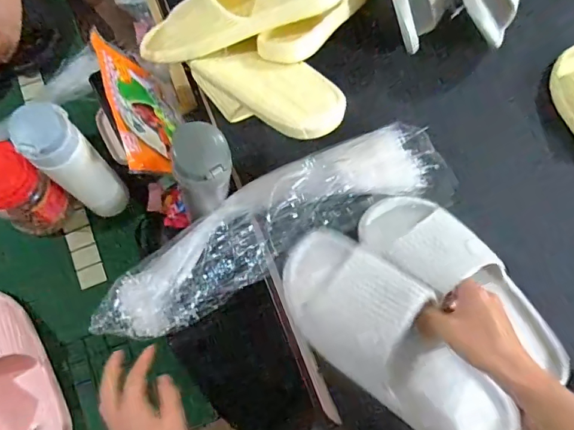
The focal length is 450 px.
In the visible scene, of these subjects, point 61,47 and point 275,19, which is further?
point 61,47

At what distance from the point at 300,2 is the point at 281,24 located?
0.112 feet

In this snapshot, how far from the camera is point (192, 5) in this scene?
0.550 metres

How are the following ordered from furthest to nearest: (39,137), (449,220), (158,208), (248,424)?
(158,208) → (248,424) → (449,220) → (39,137)

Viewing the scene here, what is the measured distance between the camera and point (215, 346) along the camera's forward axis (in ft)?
1.987

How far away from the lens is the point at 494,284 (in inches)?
20.74

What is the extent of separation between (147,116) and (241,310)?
0.928 ft

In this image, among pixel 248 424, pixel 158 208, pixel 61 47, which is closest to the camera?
pixel 248 424

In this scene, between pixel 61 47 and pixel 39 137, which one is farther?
pixel 61 47

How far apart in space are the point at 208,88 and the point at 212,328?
0.318m

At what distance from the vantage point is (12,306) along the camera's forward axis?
0.628m

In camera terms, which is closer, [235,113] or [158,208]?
[235,113]

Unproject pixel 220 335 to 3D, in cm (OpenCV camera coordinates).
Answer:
(-9.0, 16.4, 60.9)

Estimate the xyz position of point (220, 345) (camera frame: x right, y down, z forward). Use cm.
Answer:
(-9.0, 17.7, 60.8)

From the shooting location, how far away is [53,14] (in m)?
0.780

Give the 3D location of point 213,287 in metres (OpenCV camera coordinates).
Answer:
(-0.092, 0.091, 0.561)

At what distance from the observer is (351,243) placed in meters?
0.515

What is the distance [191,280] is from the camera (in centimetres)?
55.2

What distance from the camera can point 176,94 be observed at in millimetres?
710

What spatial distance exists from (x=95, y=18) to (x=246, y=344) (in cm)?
64.3

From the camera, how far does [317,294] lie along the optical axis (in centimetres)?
48.2

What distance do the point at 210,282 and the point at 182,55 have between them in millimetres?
293
